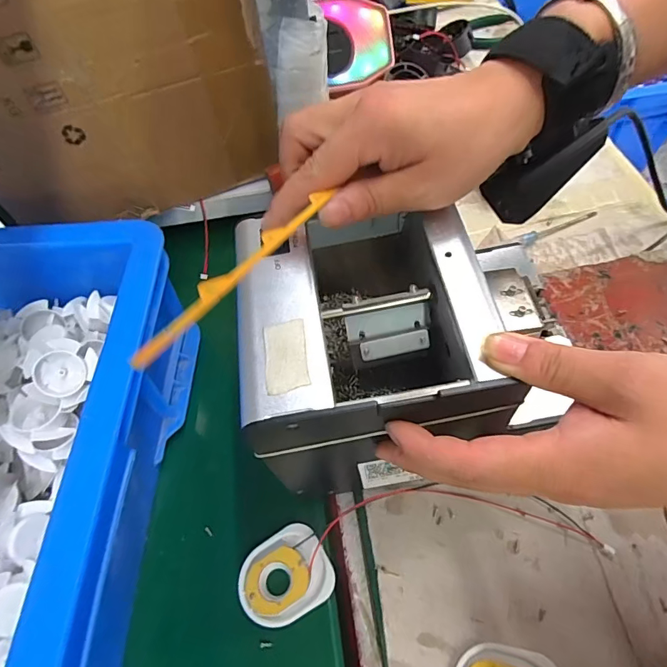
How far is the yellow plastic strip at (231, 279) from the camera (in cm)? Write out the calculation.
Edges: (131, 364), (321, 191)
True size ≈ 9.9 cm
Apparent size = √((321 - 131)² + (364 - 191)²) = 257 px
Focal length ≈ 440 px
Distance from the camera = focal length × true size / apparent size = 440 × 9.9 / 257 = 16.9 cm
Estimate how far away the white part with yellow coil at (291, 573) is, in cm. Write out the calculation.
Edges: (241, 605), (325, 551)
True size ≈ 6.3 cm
Apparent size = √((325 - 241)² + (605 - 551)²) = 100 px
Distance from the camera = focal length × true size / apparent size = 440 × 6.3 / 100 = 27.7 cm
